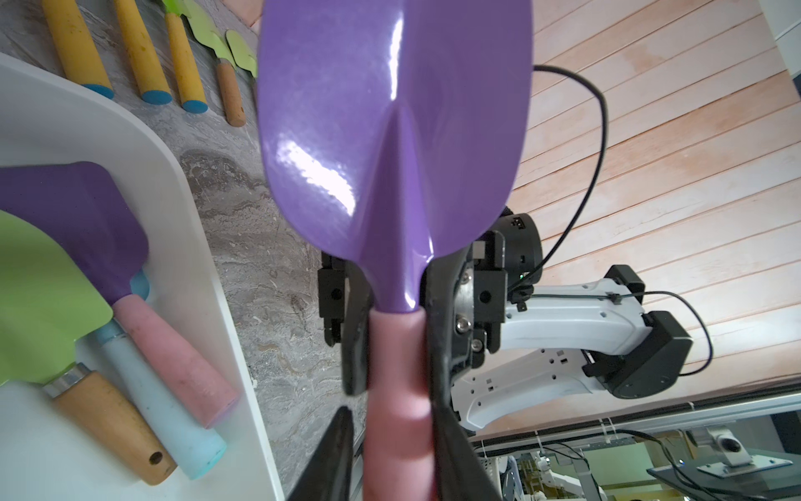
Input: Which is closest to the camera between the pink handle at [201, 388] and the shovel at [393, 98]? Tell me briefly.
Output: That would be the shovel.
Input: The pink handle at [201, 388], length end to end? Roughly is fine. Tell me briefly.
Output: Probably 101 mm.
Input: I want to know how far the white storage box at [62, 124] is from the camera. Roughly is fine. Tell me briefly.
Output: The white storage box at [62, 124] sits about 178 mm away.
